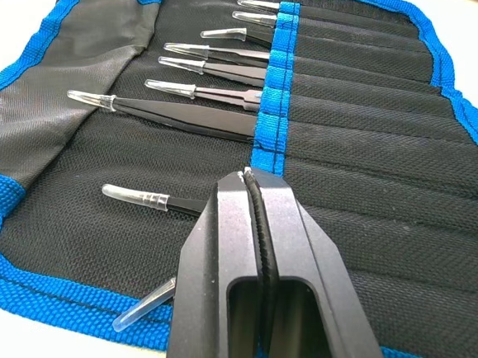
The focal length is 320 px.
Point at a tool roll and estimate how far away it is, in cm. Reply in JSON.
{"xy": [366, 127], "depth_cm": 14.7}
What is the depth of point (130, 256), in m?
0.108
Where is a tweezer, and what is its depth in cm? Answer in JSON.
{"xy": [249, 75], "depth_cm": 17.2}
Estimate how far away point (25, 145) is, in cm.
12.7
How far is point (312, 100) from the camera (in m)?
0.157
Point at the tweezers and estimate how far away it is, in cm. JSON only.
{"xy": [196, 119], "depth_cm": 14.5}
